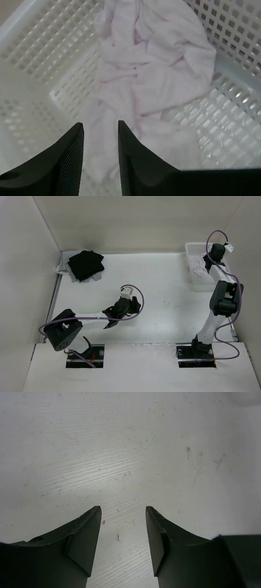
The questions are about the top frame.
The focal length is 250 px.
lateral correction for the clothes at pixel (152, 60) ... right
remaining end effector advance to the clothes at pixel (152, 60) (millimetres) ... 157
